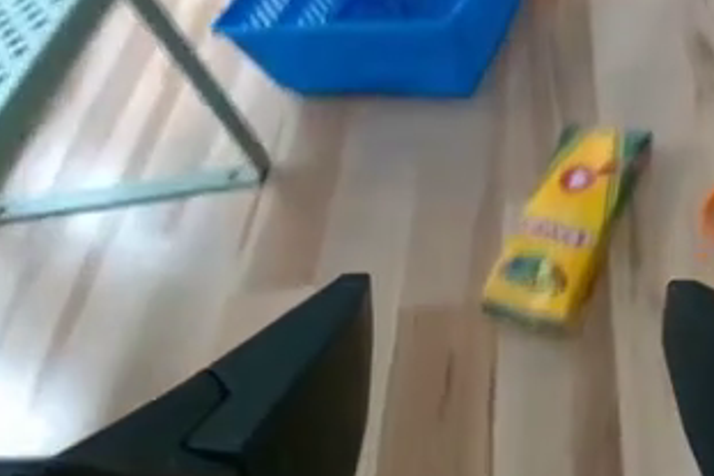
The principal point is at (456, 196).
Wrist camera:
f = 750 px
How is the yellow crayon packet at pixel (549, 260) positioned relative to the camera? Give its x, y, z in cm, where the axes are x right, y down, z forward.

(3.7, 2.5, 28.8)

